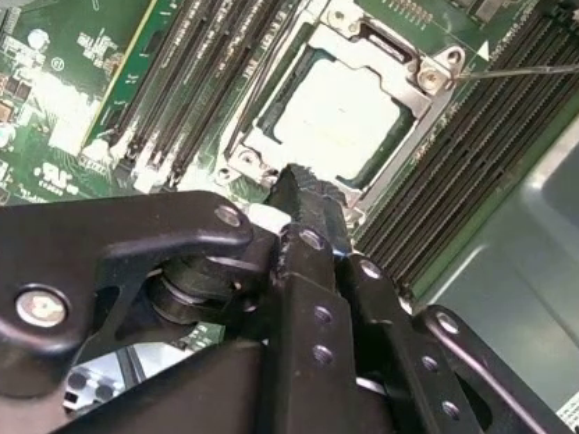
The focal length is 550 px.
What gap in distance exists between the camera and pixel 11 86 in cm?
22.5

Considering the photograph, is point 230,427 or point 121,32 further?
point 121,32

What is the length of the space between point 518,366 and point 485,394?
4.60 inches

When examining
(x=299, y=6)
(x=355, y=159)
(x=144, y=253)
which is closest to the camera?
(x=144, y=253)

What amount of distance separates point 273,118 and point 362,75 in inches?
1.59

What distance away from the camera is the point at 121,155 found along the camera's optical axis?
0.235 m

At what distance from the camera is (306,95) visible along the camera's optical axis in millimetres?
229

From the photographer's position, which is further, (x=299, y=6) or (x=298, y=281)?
(x=299, y=6)

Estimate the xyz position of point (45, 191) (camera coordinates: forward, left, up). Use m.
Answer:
(0.247, 0.111, 0.012)

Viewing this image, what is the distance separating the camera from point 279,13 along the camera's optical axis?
221 mm

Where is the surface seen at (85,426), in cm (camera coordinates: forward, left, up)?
(6.1, 2.3, -2.4)

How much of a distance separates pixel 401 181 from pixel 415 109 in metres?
0.035

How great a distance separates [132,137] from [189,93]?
31 millimetres

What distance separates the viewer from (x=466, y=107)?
0.790 ft

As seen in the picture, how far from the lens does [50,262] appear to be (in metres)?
0.074

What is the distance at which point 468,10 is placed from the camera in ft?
0.741

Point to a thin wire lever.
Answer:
(542, 68)

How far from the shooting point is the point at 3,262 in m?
0.070
